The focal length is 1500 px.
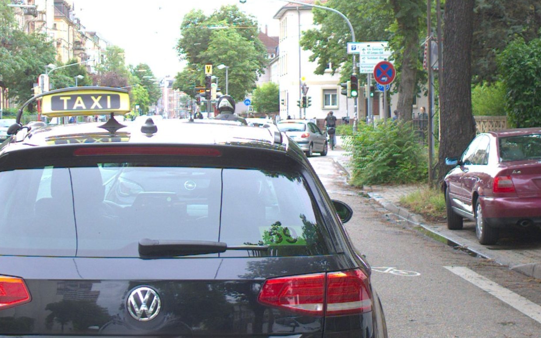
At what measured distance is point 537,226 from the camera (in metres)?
18.1

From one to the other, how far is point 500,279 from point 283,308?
10.4 metres

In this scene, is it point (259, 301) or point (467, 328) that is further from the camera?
point (467, 328)

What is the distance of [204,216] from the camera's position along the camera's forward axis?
16.1 feet

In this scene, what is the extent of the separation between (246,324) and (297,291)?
223mm

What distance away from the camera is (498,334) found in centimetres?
1105

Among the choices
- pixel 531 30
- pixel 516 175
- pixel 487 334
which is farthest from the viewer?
pixel 531 30

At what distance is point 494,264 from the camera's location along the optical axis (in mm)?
16609

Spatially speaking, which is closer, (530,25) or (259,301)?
(259,301)

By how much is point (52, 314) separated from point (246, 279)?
2.07 ft

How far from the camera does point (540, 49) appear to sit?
36.3 meters

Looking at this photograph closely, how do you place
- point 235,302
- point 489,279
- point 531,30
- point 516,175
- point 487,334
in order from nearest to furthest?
point 235,302 → point 487,334 → point 489,279 → point 516,175 → point 531,30

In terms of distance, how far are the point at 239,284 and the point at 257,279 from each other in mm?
81

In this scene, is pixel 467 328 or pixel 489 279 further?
pixel 489 279

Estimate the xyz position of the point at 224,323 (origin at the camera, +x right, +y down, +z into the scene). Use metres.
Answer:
(-0.15, 0.50, 4.88)

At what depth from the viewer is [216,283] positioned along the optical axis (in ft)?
16.2

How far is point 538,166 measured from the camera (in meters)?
18.2

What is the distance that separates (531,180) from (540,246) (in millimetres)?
1055

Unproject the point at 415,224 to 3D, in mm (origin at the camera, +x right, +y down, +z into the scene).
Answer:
(2138, 818, 22366)

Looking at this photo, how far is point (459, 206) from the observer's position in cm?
2115

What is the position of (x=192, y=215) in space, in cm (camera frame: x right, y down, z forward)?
(-25, 15, 490)

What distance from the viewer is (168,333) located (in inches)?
190

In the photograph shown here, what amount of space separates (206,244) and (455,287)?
9.37 m
